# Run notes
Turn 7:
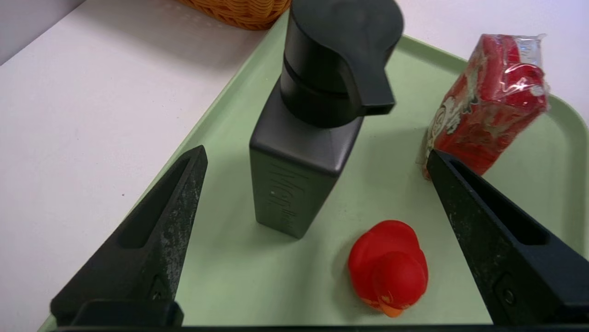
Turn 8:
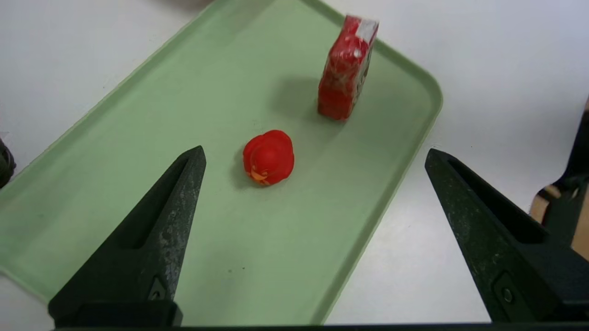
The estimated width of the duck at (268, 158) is 5 cm.
